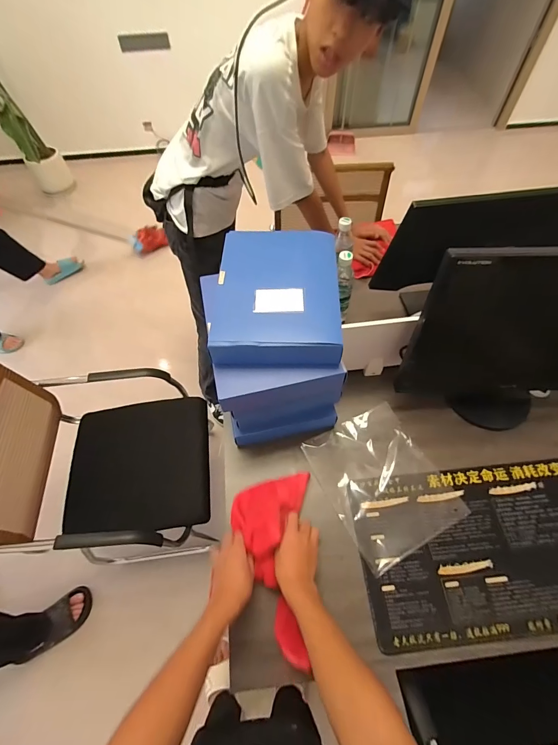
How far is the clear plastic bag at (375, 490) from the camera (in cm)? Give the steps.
Edges: (346, 421), (422, 546)
Real span ≈ 31.5 cm
Span in pixels = √((422 − 346)² + (546 − 421)²) = 146 px
Focal length ≈ 340 px
Distance from the camera = focal length × real span ÷ span in pixels = 340 × 31.5 ÷ 146 = 73.4 cm
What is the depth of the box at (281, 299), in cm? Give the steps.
Edges: (203, 304), (340, 304)
Real span ≈ 27.1 cm
Span in pixels = 340 − 203 = 137 px
Distance from the camera = focal length × real span ÷ span in pixels = 340 × 27.1 ÷ 137 = 67.3 cm
